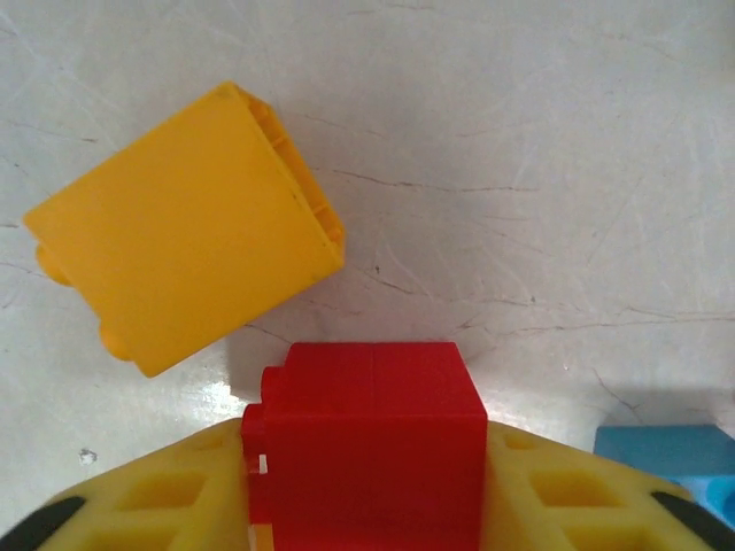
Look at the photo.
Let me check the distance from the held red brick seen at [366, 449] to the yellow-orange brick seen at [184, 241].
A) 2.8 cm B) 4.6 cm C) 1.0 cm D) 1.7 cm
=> B)
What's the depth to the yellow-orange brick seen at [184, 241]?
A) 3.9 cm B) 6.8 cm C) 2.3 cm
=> B)
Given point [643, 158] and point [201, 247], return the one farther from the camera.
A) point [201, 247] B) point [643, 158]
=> B)
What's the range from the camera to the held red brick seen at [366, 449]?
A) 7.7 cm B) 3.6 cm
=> A)
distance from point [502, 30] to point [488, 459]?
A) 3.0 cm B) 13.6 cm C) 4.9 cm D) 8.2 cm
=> D)
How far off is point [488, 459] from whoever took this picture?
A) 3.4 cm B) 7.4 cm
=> B)
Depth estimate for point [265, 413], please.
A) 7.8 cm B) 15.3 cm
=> A)
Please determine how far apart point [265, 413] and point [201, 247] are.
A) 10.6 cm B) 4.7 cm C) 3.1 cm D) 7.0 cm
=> C)
